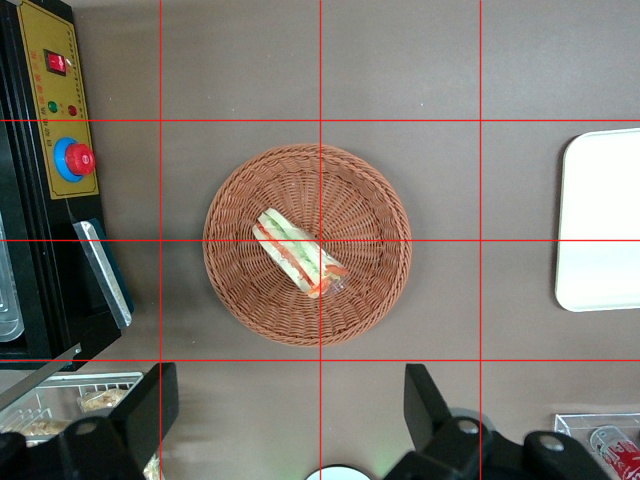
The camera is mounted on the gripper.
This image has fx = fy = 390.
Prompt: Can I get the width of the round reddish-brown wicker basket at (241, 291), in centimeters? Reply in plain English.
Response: Around 29.1 cm across.

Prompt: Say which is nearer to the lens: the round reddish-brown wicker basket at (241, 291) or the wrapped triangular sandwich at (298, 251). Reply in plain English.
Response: That's the wrapped triangular sandwich.

